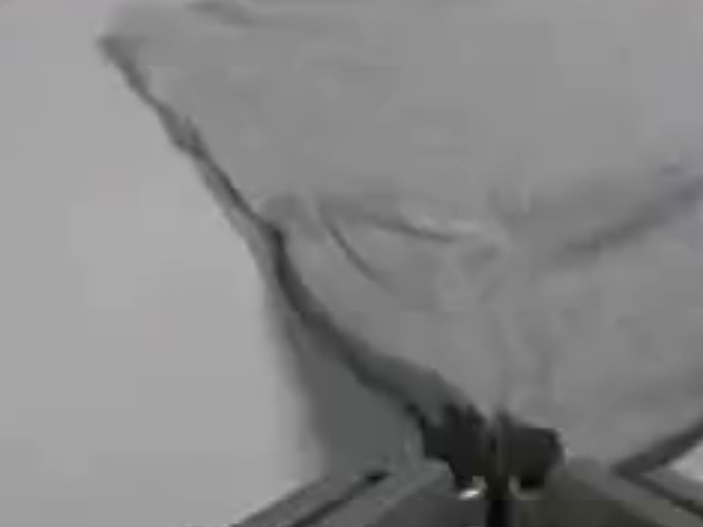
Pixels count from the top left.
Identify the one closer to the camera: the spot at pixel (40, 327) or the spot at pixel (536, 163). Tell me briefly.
The spot at pixel (40, 327) is closer to the camera.

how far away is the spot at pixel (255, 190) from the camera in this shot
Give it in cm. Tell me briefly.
Somewhere near 36.4 cm.

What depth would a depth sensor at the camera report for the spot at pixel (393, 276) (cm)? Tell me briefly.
Roughly 31.7 cm.

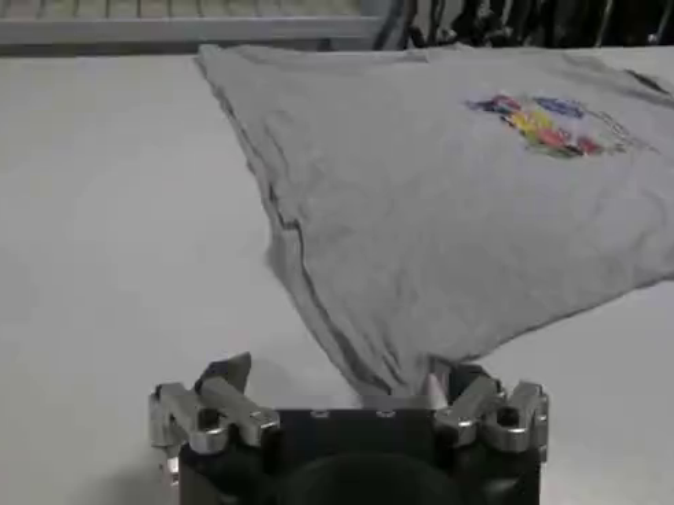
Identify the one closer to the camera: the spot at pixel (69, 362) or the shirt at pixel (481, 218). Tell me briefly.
The spot at pixel (69, 362) is closer to the camera.

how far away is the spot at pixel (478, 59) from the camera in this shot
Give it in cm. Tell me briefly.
Somewhere near 57.4 cm.

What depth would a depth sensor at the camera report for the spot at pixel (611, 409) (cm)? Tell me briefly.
Roughly 22.6 cm.

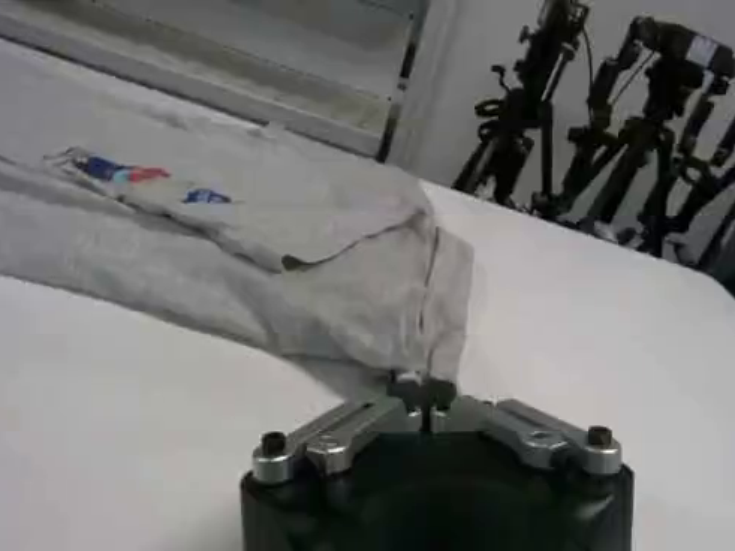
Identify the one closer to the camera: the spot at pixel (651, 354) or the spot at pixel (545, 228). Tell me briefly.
The spot at pixel (651, 354) is closer to the camera.

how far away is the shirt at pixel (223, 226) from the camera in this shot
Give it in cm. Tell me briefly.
Somewhere near 34.5 cm.

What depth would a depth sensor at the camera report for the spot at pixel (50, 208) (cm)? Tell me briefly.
Roughly 33.0 cm.

